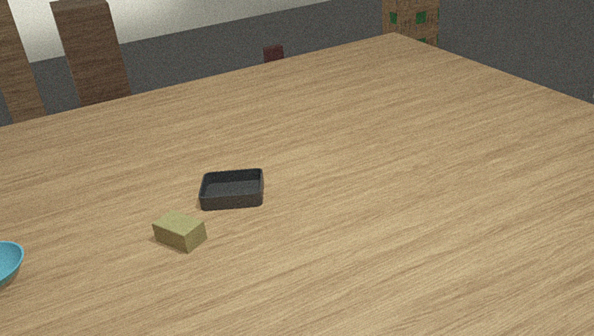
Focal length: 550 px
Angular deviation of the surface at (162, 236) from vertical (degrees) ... 0°
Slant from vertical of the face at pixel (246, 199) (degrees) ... 0°
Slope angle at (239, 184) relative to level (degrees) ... 2°
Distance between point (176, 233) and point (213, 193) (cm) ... 15.1 cm
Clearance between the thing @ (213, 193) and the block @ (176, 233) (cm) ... 5.2 cm
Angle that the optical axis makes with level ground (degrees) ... 29°
